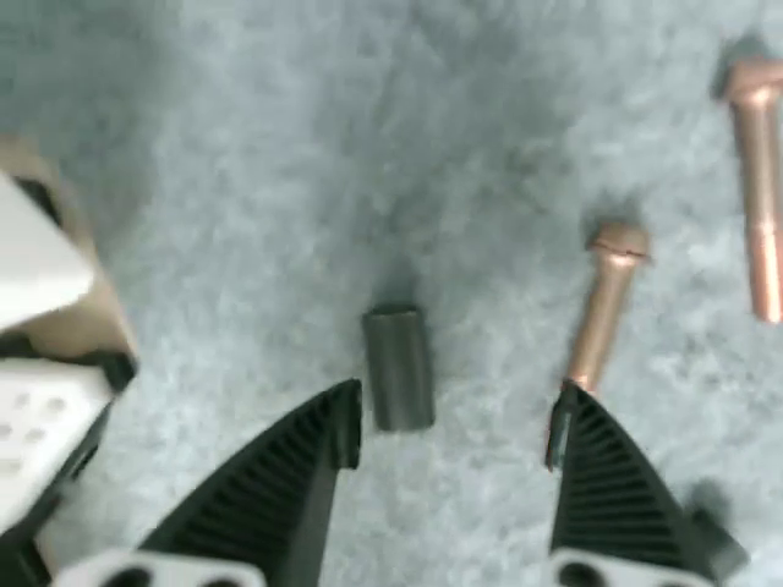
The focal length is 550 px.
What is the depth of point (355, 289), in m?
0.154
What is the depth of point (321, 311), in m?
0.154
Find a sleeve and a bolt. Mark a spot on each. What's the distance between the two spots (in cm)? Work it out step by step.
Sleeve: at (399, 367), depth ≈ 14.7 cm
Bolt: at (608, 306), depth ≈ 15.3 cm
Difference across the image ≈ 6.0 cm
Depth difference = 15.3 − 14.7 = 0.6 cm
Distance = √(difference across the image² + depth difference²) = √(6.0² + 0.6²) = 6.0 cm
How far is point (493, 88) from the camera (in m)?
0.147
